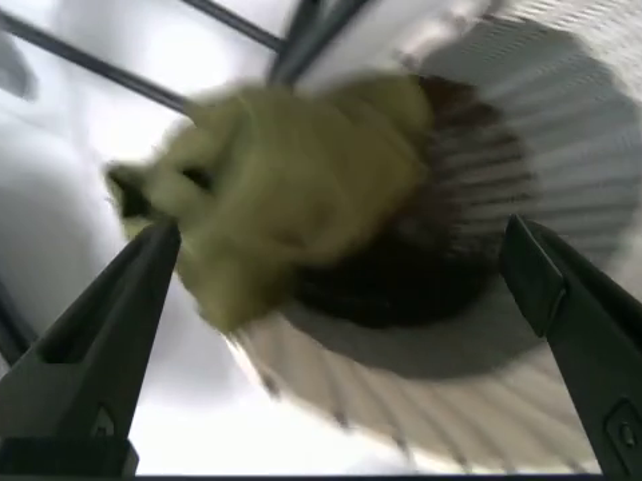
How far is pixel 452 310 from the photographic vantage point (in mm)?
576

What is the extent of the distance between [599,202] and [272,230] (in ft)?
1.617

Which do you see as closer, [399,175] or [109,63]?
[399,175]

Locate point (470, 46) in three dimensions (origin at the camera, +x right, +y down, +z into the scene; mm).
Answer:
(159, -208, 462)

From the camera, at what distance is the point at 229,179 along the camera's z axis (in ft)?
0.543

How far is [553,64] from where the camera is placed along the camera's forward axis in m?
0.460

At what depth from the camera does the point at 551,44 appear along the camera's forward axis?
43.3cm

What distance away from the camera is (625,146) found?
49.7cm

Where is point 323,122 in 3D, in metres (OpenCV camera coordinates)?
(0.001, -0.044, 0.162)

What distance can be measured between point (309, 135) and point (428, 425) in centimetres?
22.0

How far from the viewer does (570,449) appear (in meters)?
0.287

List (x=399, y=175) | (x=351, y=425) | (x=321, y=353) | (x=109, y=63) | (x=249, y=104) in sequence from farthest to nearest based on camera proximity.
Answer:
(x=109, y=63) → (x=321, y=353) → (x=351, y=425) → (x=399, y=175) → (x=249, y=104)

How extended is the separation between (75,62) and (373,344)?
0.521 metres

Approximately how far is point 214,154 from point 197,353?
1.729ft

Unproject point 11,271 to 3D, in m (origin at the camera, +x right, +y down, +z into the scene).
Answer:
(-0.412, 0.042, 0.559)

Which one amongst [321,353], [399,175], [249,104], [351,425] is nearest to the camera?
[249,104]

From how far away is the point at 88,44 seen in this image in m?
0.559

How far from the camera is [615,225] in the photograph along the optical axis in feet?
1.601

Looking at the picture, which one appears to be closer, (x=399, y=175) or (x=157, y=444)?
(x=399, y=175)

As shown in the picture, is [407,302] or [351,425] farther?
[407,302]

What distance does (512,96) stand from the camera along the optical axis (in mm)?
534

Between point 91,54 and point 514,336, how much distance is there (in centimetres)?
62.4

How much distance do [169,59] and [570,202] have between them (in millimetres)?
566
